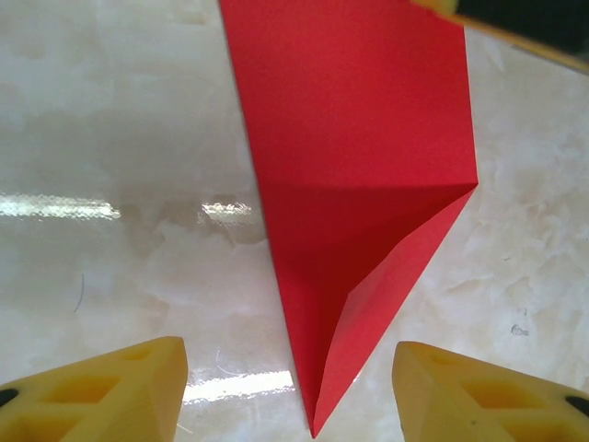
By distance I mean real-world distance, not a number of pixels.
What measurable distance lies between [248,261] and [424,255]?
3.44 inches

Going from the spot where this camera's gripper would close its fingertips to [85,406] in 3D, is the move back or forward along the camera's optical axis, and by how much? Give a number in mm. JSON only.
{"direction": "back", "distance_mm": 35}

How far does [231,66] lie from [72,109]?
59 millimetres

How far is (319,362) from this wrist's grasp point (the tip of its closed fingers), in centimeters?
7.4

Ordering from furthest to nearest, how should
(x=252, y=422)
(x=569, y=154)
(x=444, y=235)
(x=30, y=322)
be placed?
(x=569, y=154), (x=444, y=235), (x=252, y=422), (x=30, y=322)

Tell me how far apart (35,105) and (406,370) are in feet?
0.46

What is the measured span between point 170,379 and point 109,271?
6.5 cm

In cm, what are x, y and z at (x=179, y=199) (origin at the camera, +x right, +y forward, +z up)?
(-4.1, 13.8, 0.9)

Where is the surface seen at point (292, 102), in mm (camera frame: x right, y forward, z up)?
(2, 149, 50)

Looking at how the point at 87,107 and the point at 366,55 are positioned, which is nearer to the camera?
the point at 87,107

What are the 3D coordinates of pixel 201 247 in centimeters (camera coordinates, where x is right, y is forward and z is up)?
(-3.4, 14.2, -0.9)

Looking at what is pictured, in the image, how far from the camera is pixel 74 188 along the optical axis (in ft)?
0.41

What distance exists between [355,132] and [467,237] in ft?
0.27

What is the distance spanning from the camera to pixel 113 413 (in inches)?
2.27

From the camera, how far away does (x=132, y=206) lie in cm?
13.2

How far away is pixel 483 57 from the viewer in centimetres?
18.1

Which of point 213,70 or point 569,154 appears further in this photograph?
point 569,154

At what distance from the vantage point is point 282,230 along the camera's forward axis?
0.496ft

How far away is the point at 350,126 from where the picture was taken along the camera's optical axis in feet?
0.52

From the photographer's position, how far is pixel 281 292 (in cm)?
15.3

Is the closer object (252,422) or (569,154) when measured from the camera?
(252,422)

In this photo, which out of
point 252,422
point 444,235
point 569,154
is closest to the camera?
point 252,422

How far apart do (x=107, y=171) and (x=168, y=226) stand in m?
0.03

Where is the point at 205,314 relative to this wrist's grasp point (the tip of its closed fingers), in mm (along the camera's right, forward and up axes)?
(-34, 50, -2)

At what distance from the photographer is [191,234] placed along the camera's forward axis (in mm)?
140

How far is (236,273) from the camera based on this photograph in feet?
0.48

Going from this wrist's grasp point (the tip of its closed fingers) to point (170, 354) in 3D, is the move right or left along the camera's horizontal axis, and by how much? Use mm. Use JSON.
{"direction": "left", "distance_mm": 27}
